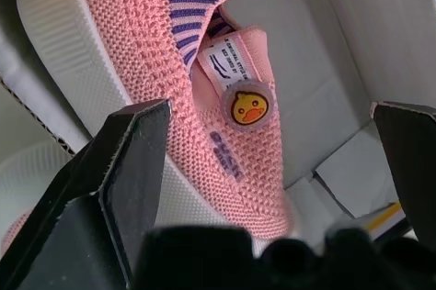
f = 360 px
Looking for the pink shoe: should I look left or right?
Left.
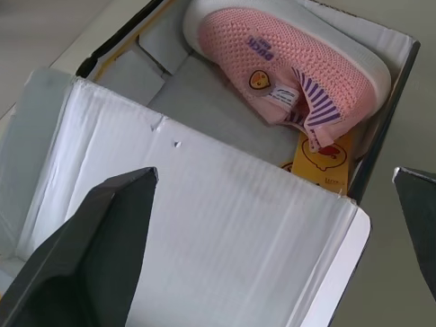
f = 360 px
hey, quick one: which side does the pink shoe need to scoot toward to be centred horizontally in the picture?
Left.
